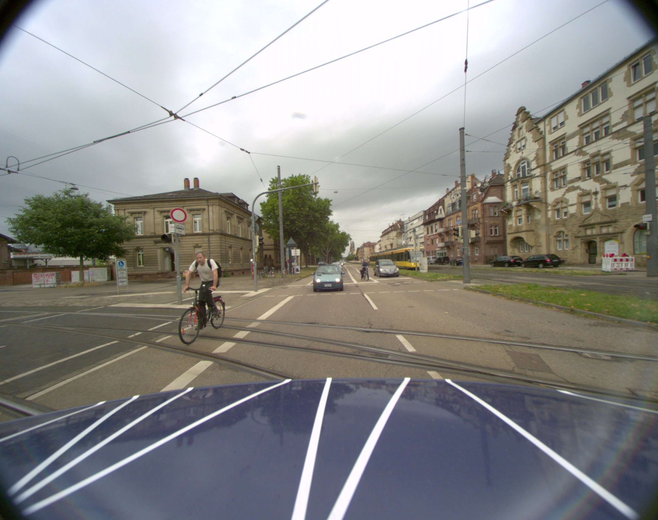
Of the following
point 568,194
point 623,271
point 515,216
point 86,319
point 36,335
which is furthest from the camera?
point 515,216

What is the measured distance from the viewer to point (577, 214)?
83.0 feet

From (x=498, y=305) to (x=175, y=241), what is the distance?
31.3 m

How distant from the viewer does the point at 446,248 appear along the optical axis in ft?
186

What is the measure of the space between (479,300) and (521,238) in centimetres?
3308

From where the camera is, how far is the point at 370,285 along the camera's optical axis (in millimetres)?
15708

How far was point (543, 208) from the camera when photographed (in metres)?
29.2

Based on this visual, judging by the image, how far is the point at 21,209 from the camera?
1887cm

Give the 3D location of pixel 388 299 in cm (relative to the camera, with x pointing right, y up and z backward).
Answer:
(239, -155, -955)

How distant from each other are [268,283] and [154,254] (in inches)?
711

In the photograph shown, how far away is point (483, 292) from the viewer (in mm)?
9581

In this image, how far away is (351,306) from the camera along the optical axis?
8.67 meters

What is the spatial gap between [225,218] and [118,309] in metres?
21.3

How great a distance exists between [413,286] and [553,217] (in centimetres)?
2744

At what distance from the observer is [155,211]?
27.8m

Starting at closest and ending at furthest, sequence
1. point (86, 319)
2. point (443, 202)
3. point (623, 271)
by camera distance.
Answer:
1. point (86, 319)
2. point (623, 271)
3. point (443, 202)

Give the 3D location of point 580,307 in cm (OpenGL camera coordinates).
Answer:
(684, -123, -630)

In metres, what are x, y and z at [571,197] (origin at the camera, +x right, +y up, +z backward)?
(27.06, 7.30, -25.93)

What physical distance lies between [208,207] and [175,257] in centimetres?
710

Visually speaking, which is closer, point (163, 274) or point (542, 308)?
point (542, 308)

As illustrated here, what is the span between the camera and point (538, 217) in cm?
3002

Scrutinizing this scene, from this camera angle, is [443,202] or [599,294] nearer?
[599,294]

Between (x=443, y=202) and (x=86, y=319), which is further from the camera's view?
(x=443, y=202)
